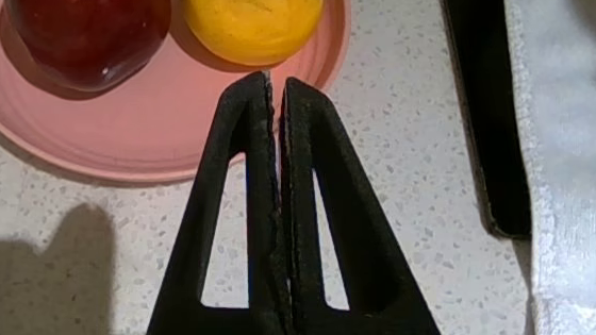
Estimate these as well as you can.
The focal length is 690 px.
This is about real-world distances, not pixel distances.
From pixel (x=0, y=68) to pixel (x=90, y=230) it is 99 millimeters.
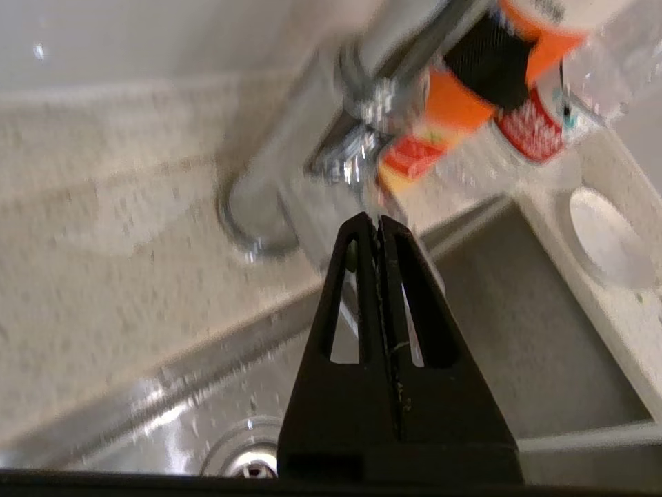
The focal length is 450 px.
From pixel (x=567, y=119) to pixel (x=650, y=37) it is 53 millimeters.
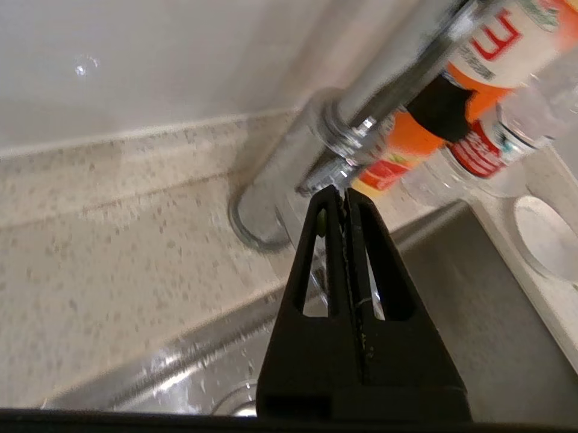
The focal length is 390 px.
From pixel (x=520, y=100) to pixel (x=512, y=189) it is 213 millimeters.
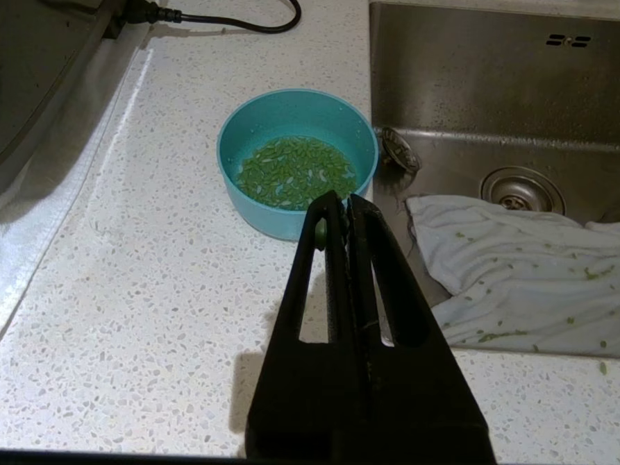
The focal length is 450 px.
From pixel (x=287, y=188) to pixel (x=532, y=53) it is 390 millimeters.
